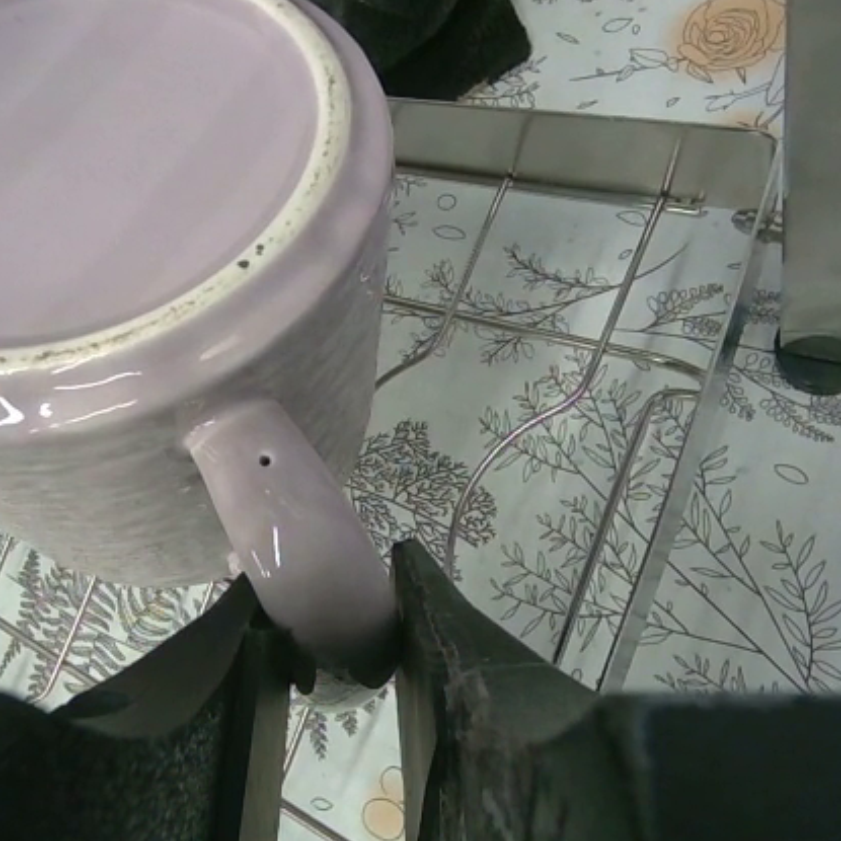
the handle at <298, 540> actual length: 5 centimetres.
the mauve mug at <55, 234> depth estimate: 11 centimetres.
